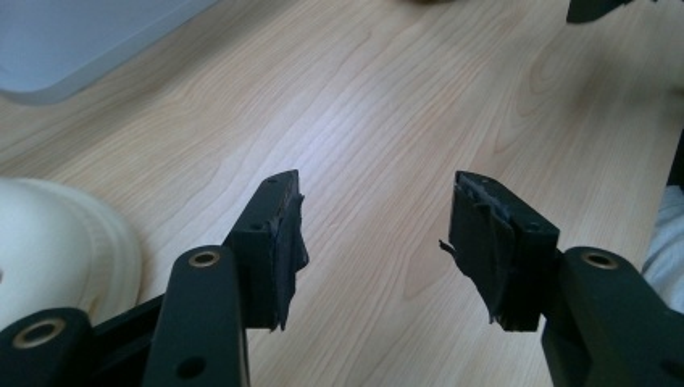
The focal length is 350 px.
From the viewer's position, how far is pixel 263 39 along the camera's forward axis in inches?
9.56

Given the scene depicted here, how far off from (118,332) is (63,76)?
190 mm

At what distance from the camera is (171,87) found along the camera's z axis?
0.700 ft

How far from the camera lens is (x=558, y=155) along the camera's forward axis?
0.861 ft

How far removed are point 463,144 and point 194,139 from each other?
0.177m

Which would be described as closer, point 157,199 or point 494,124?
point 157,199

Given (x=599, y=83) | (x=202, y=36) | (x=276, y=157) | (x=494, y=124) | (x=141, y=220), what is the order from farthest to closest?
1. (x=599, y=83)
2. (x=494, y=124)
3. (x=202, y=36)
4. (x=276, y=157)
5. (x=141, y=220)

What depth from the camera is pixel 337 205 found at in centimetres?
20.8

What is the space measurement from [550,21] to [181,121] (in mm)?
334

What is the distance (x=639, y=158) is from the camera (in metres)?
0.280

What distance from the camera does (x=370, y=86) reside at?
0.812 ft

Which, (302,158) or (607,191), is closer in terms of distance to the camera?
(302,158)

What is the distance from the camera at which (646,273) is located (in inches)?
9.65

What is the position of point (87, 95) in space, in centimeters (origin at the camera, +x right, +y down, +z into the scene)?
(-14.6, -5.6, 20.0)

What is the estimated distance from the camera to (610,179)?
265 millimetres

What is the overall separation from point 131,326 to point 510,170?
0.244 m

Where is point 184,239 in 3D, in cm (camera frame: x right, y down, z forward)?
(-8.2, 2.4, 18.2)

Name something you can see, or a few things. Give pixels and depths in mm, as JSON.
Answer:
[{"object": "clog", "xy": [55, 242], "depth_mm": 119}]
